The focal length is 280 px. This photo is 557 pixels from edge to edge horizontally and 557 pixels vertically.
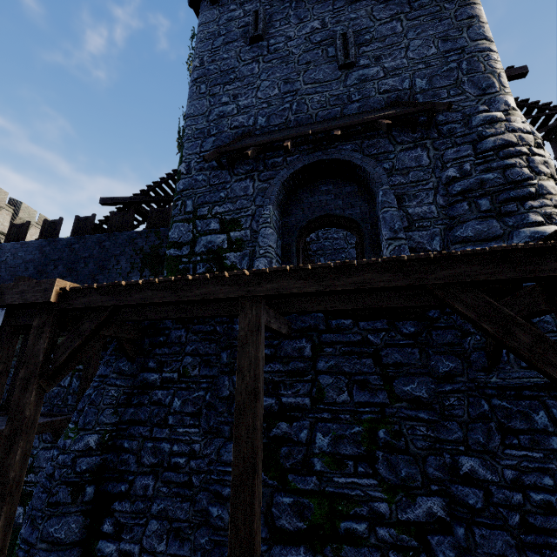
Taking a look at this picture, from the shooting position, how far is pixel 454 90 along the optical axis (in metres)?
7.45

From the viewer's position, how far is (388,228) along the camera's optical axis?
6.60 m

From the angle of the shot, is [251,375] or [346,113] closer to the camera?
[251,375]

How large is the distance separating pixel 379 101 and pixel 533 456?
8733 mm

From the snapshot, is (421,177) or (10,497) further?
(421,177)

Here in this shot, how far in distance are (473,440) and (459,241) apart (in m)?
3.90

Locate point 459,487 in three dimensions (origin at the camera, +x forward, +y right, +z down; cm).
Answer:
(447, 290, 336)

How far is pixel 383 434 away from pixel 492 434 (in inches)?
67.7

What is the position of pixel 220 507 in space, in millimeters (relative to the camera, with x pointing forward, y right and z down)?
(5102, -1060, 4201)

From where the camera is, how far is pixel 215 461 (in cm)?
556

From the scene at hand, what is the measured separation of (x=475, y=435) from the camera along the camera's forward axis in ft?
15.3

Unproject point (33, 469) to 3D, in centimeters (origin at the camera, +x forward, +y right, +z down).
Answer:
(988, -869, 677)

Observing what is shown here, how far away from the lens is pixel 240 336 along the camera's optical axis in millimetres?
3996

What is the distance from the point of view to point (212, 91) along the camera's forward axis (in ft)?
33.1

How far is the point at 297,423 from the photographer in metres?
5.46

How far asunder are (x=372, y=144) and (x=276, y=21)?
6.94 metres

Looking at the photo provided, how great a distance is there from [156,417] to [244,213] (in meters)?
5.61

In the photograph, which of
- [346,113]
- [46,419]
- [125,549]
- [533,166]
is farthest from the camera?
[46,419]

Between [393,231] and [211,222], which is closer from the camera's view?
[393,231]

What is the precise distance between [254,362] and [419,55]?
9.81 meters

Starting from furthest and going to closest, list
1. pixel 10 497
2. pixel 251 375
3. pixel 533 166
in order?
pixel 533 166 > pixel 10 497 > pixel 251 375

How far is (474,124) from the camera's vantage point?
22.6 feet

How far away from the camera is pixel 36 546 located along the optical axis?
5.23 meters
